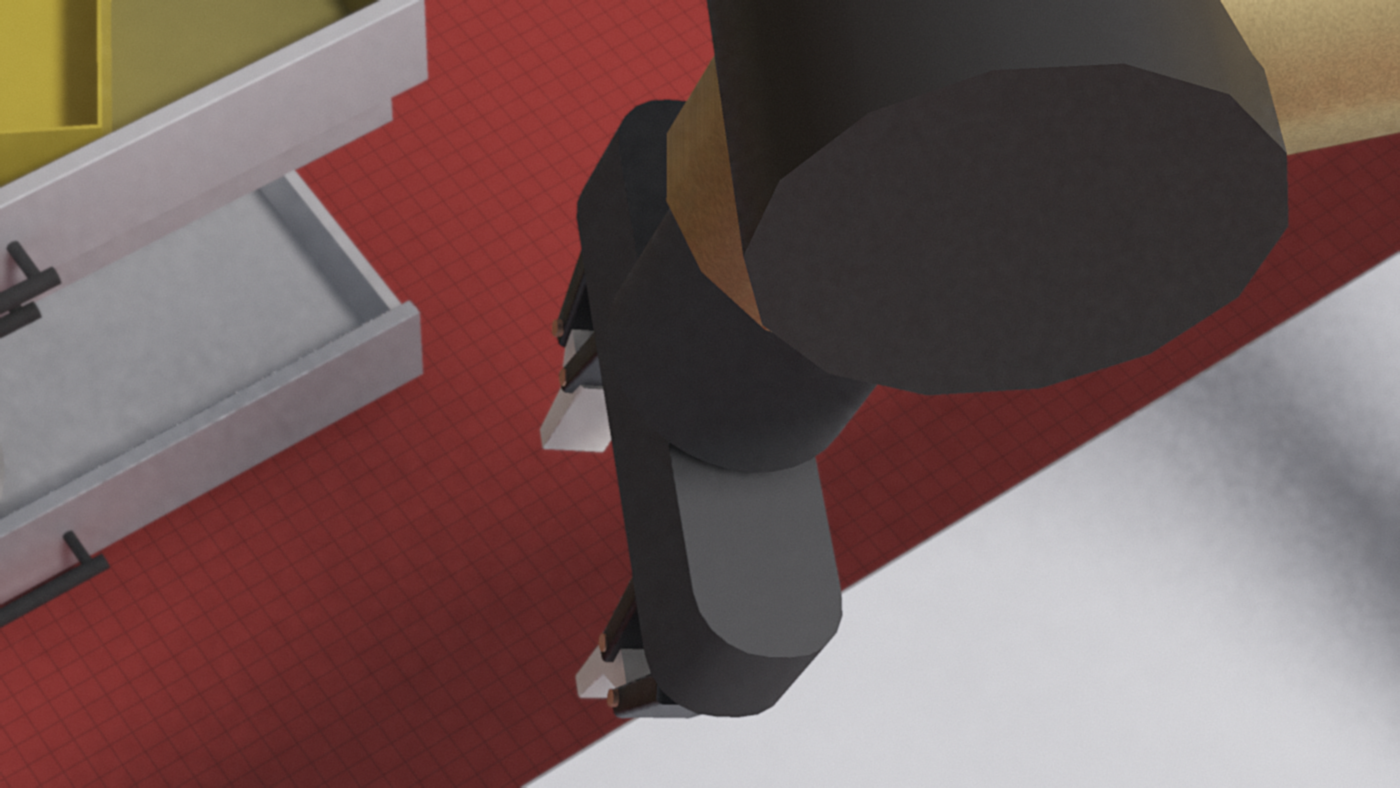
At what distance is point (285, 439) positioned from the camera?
204.6cm

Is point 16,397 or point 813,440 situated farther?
point 16,397

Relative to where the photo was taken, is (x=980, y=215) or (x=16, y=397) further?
(x=16, y=397)

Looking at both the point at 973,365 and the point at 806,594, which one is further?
the point at 806,594

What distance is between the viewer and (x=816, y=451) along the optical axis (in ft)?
2.383

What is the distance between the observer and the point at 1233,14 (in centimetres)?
59.1

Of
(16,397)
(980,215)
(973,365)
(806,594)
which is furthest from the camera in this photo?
(16,397)

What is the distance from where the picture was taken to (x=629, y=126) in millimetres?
767

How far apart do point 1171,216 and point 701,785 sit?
0.604m

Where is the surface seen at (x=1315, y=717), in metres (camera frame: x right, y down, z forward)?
(0.236, 0.124, 1.195)

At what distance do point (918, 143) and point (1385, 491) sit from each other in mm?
727

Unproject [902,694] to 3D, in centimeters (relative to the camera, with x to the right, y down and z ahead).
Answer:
(7.7, 11.5, 119.2)

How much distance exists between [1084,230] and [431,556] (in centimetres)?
145.3

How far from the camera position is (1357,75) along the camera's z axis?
1.969ft

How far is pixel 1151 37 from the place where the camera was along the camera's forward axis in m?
0.566

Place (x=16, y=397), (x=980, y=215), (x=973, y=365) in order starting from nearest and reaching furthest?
(x=980, y=215) < (x=973, y=365) < (x=16, y=397)

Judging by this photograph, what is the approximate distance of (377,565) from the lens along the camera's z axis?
2.018 meters

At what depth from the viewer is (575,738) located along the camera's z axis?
1955 mm

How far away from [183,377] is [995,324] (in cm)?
151.3

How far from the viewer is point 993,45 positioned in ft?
1.832

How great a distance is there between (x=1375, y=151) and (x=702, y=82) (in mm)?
1662

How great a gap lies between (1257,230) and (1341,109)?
0.094 ft

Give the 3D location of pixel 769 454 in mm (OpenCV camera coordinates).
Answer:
(16, 14, 716)
